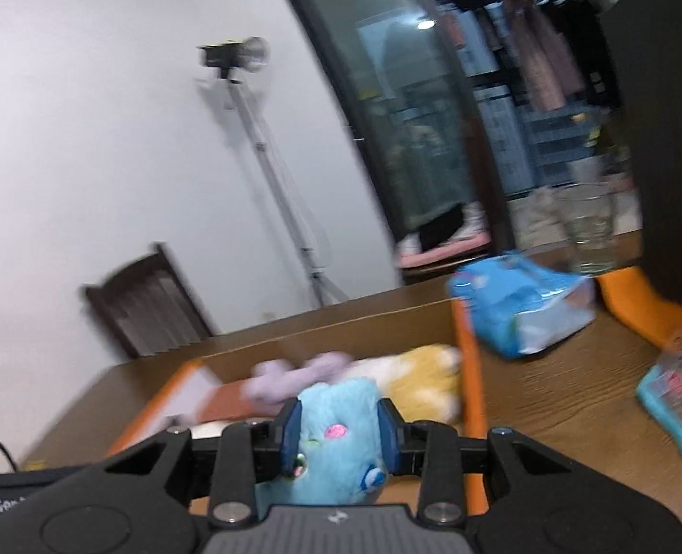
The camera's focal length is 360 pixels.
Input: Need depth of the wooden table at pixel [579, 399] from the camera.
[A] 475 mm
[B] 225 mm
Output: [B] 225 mm
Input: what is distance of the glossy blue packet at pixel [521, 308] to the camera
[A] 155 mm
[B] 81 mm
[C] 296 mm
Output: [C] 296 mm
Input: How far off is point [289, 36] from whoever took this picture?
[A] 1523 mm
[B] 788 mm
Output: [A] 1523 mm
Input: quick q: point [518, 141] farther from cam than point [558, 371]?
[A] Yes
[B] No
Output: [A] Yes
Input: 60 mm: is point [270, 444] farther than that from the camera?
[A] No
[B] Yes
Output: [B] Yes
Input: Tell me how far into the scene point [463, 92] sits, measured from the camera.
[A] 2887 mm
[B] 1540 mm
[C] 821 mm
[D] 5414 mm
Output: [B] 1540 mm
